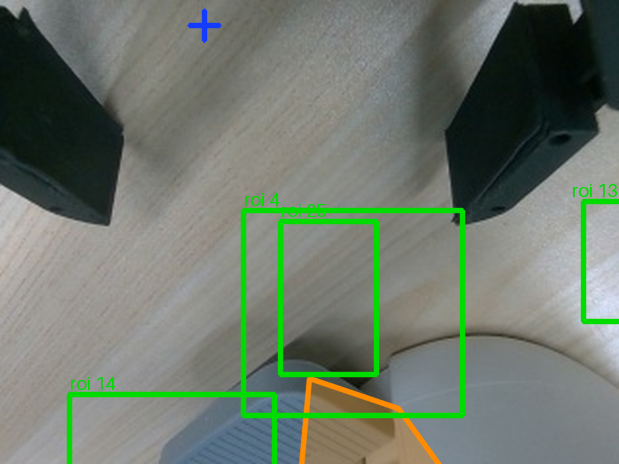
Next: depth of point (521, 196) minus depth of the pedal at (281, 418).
Approximately -0.034 m
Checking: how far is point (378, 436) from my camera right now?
Approximately 0.112 m
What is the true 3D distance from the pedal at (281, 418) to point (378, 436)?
Approximately 0.026 m
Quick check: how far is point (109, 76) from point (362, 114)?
Approximately 0.062 m
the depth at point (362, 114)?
Approximately 0.104 m
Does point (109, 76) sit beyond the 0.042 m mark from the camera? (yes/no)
Yes
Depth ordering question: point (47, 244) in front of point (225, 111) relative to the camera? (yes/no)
No
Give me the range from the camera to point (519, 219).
Approximately 0.116 m
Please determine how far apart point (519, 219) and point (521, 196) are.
Approximately 0.046 m
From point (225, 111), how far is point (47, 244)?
Approximately 0.069 m
